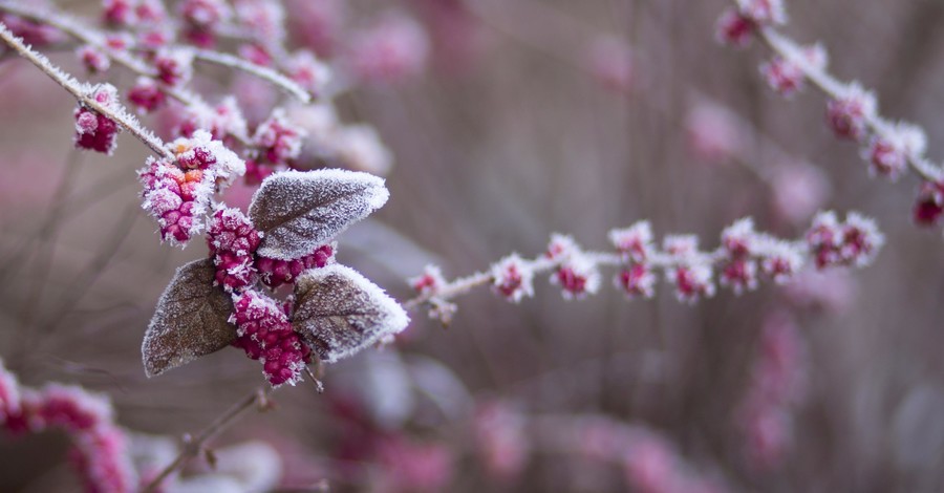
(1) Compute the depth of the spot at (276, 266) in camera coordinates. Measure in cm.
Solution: 19.1
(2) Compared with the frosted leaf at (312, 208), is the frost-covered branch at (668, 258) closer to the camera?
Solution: no
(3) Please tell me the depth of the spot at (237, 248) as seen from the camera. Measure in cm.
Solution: 18.7
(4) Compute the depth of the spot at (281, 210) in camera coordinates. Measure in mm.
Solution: 188
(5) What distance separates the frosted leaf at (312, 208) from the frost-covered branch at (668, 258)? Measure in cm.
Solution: 7.9
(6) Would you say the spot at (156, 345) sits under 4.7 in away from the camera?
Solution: no
